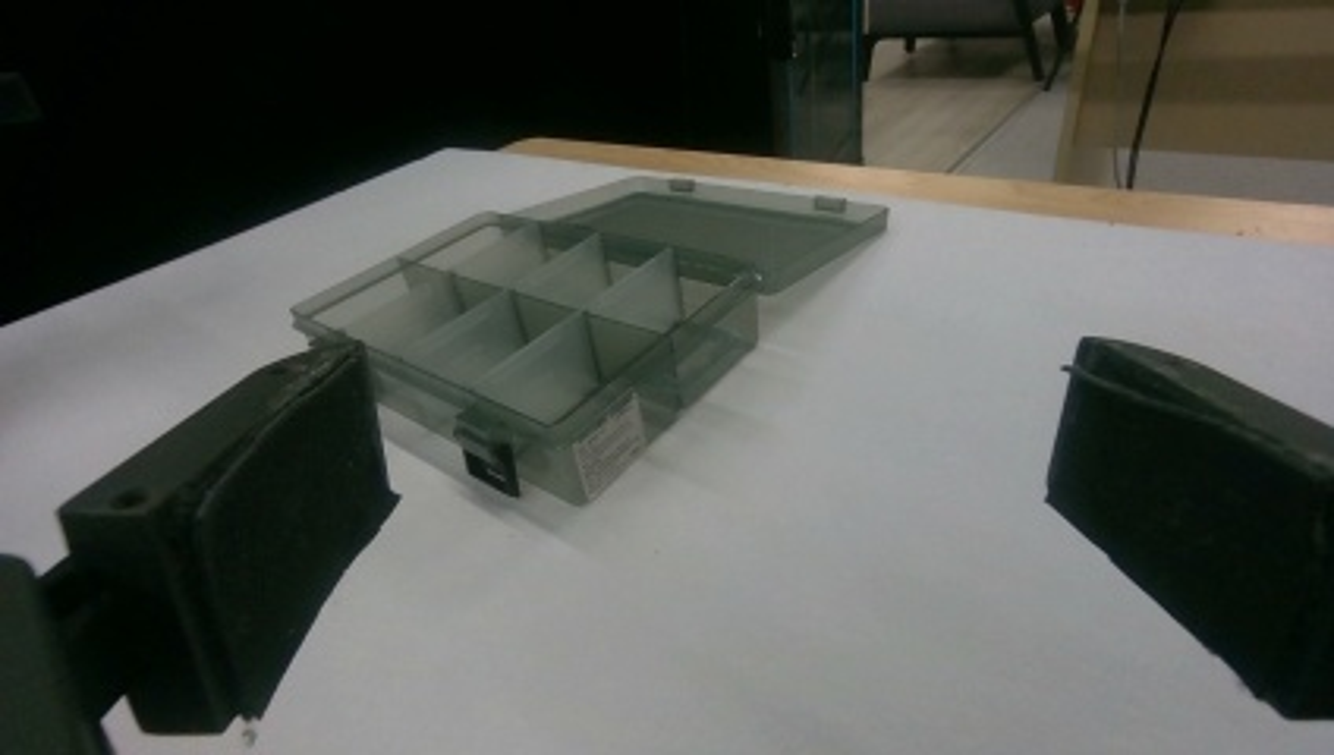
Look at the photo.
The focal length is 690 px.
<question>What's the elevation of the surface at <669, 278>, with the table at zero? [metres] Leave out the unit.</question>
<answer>0.028</answer>
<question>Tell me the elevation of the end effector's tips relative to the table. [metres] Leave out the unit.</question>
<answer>0.108</answer>
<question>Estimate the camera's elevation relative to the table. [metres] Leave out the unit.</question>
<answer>0.179</answer>
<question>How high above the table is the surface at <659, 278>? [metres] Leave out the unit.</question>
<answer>0.031</answer>
